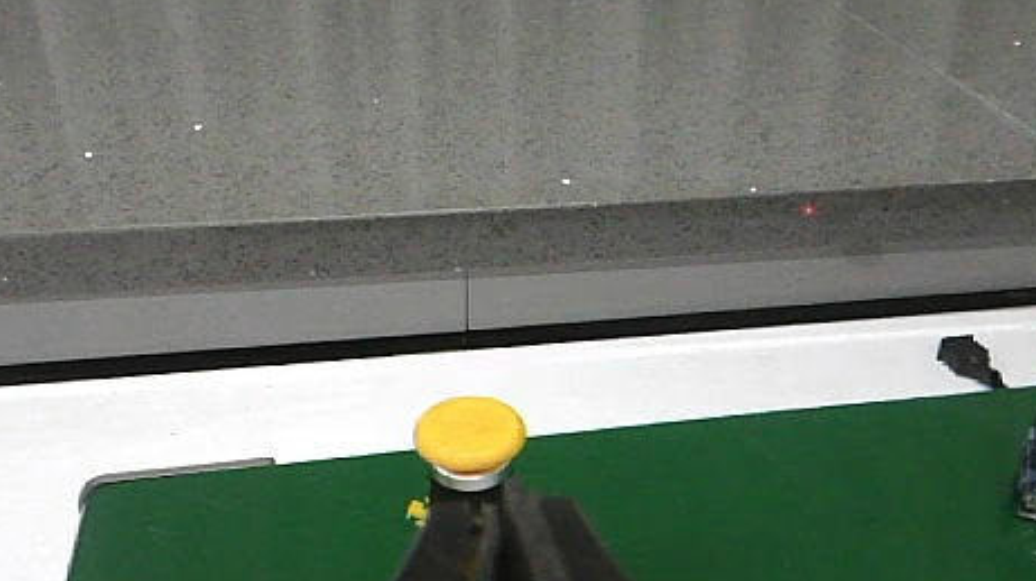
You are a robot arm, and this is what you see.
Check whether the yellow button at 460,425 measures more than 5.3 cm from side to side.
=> no
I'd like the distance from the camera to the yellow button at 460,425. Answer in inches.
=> 12.1 in
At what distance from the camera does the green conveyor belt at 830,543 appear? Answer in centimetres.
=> 42.6 cm
